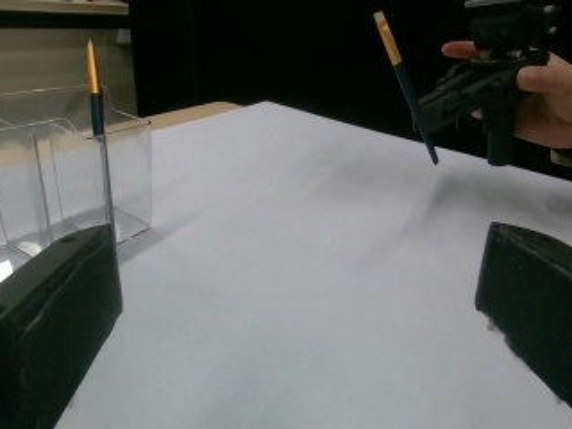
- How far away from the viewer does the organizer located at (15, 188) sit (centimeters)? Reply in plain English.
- From the viewpoint of this photo, the organizer located at (15, 188) is 19 cm away.
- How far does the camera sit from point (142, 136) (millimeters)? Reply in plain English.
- The distance between the lens and point (142, 136) is 257 mm.
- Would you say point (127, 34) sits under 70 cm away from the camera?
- No
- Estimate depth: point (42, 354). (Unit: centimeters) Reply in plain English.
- In this image, the depth of point (42, 354) is roughly 6 cm.
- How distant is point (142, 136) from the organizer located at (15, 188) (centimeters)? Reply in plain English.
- The straight-line distance between the organizer located at (15, 188) and point (142, 136) is 9 cm.
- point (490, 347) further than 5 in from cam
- Yes
